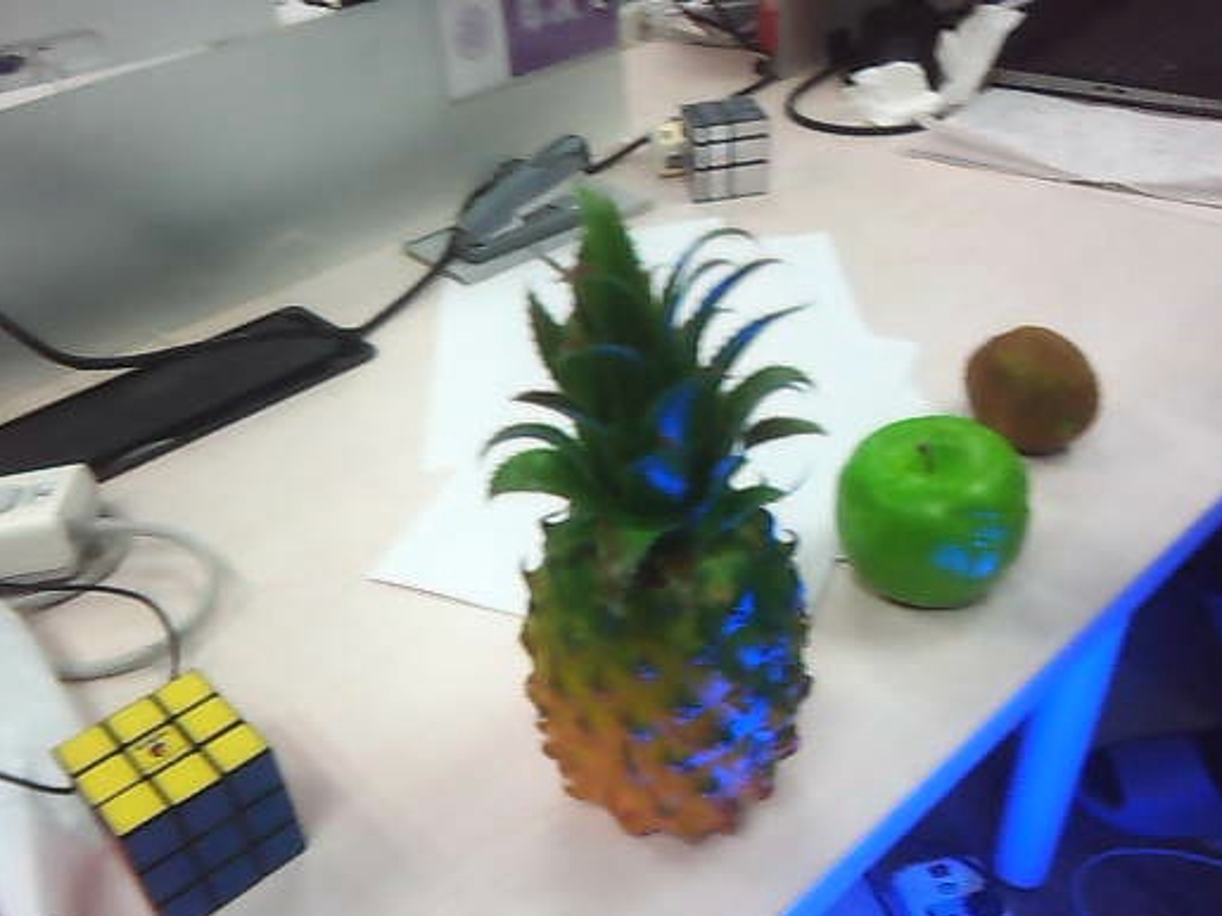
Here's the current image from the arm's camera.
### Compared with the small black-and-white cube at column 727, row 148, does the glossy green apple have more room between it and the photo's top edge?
yes

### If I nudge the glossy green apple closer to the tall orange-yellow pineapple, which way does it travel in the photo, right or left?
left

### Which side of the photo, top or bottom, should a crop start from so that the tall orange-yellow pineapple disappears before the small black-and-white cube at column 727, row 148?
bottom

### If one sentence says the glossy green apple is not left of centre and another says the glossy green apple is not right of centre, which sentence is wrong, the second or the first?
the second

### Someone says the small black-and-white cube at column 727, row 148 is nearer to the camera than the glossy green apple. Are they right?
no

